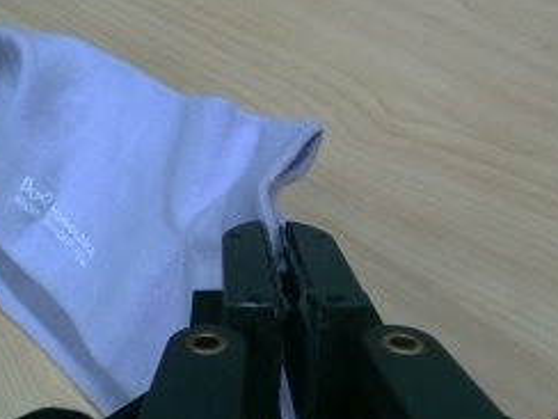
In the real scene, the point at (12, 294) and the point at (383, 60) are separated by 0.221 m, point to point.
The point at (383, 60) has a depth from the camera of 0.283 m.
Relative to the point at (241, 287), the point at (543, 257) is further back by 0.127 m.
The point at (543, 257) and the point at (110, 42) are 0.257 m apart.
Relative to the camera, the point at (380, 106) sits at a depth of 0.262 m.
